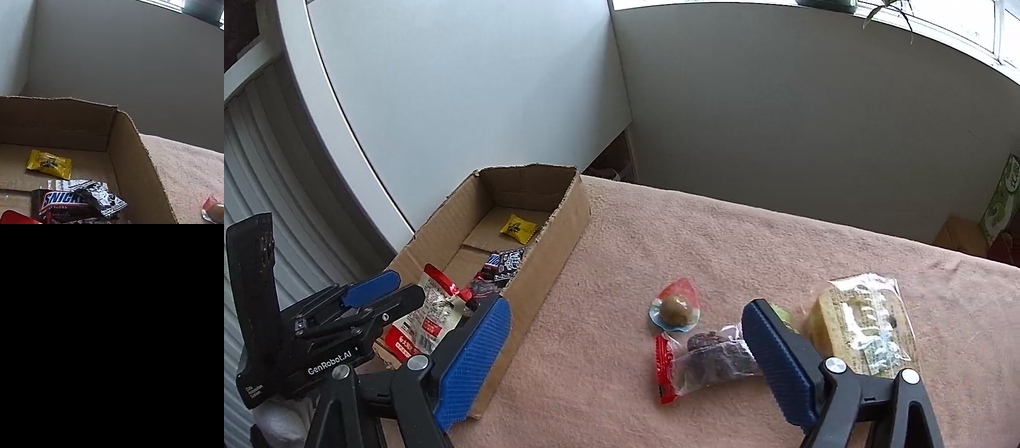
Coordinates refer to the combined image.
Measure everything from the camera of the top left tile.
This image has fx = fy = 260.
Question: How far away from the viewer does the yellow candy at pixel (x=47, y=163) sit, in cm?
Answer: 25.5 cm

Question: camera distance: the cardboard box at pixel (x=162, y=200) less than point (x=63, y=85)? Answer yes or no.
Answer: yes

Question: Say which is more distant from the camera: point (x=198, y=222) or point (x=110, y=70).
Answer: point (x=110, y=70)

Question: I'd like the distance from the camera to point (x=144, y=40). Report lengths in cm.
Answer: 74.5 cm

